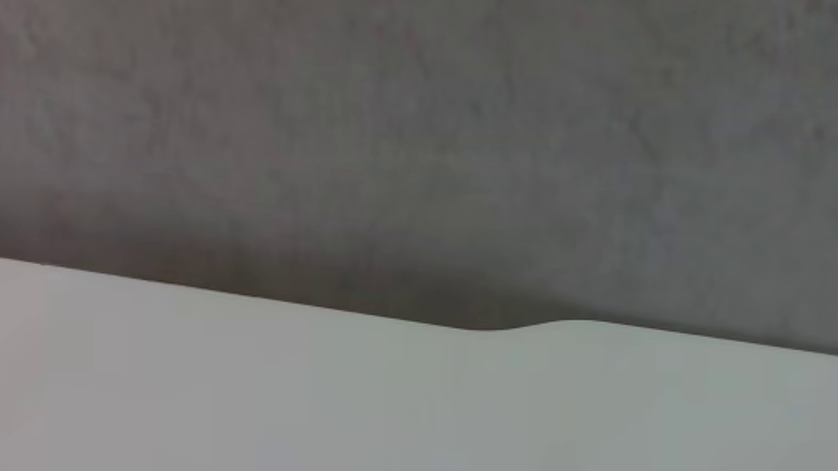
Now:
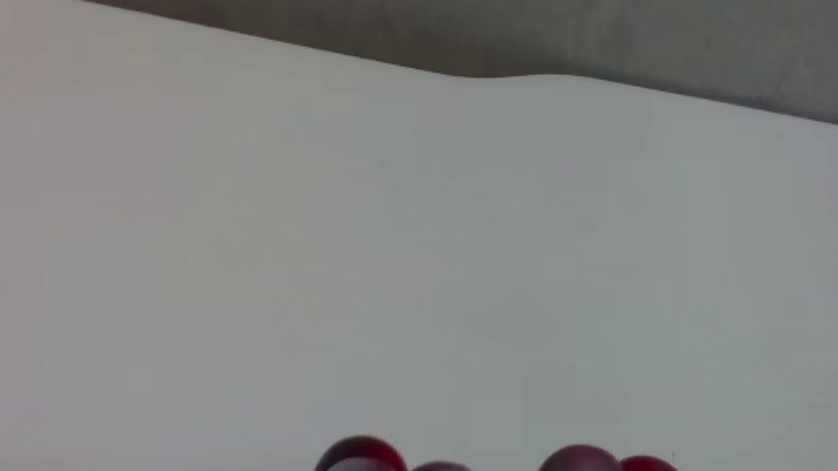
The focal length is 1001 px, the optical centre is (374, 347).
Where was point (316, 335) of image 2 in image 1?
out of view
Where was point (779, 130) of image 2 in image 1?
[789, 366]
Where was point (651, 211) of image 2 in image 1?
out of view
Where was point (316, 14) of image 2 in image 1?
[341, 271]
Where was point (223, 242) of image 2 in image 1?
out of view
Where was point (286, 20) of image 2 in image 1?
[314, 277]
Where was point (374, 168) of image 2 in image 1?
[398, 442]
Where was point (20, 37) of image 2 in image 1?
[72, 323]
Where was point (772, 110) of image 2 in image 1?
[782, 341]
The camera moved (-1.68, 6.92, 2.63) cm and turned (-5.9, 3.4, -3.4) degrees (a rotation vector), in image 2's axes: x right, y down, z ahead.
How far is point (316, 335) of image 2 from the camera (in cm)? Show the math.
In image 1: out of view, so can't triangulate
Depth ≈ 32.5 cm
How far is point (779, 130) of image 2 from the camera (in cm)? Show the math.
In image 1: (789, 366)
Lens distortion: small
With the camera's turn undone = (789, 366) rotated by (5.9, -3.4, 3.4) degrees = (723, 286)
Parallax in y = 286 - 130 = 156 px
Pixels from centre = 286 - 347 = -61 px
Depth = (focal length × move down - pixels from centre × move ahead) / parallax = (1001 × 6.92 - (-61) × 2.63) / 156 = (6926.92 - (-160.43)) / 156 = 7087.35 / 156 = 45.4 cm
